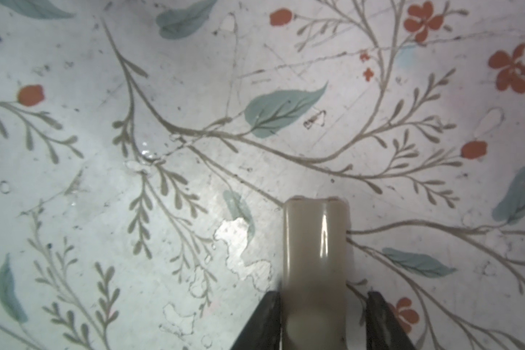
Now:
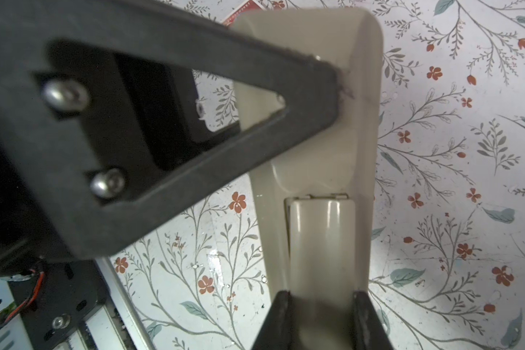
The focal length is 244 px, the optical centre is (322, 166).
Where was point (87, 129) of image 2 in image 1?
moved
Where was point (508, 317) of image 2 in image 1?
[513, 163]
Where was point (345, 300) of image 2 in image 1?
moved
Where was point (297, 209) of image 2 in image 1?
moved
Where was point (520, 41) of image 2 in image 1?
out of view
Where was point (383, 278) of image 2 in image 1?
[228, 122]
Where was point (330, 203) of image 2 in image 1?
moved
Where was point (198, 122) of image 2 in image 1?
moved
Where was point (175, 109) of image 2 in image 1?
moved
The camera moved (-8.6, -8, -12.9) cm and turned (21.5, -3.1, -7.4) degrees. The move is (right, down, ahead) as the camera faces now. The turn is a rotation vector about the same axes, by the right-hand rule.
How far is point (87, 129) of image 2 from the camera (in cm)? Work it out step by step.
Same point in image 1: it moved, so can't triangulate
Estimated depth ≈ 5.8 cm
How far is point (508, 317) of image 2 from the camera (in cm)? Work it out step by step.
Same point in image 1: (513, 163)
Lens distortion: small, but non-square pixels can throw off triangulation
Estimated depth ≈ 20.7 cm
